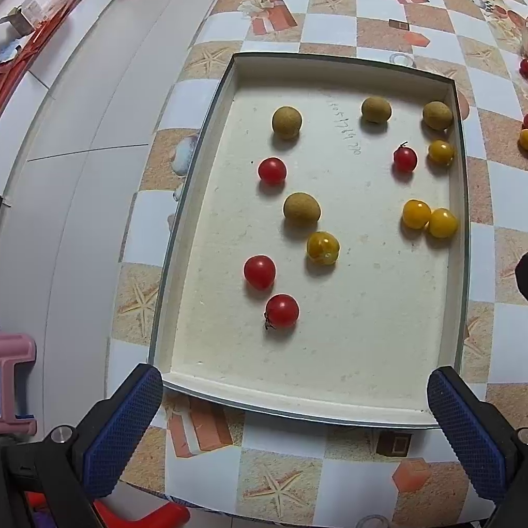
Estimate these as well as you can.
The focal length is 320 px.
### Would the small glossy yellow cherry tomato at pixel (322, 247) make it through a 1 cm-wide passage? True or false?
false

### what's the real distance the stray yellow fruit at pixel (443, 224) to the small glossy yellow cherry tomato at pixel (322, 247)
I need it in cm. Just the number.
9.4

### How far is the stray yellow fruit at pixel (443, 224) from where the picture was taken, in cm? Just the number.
21.9

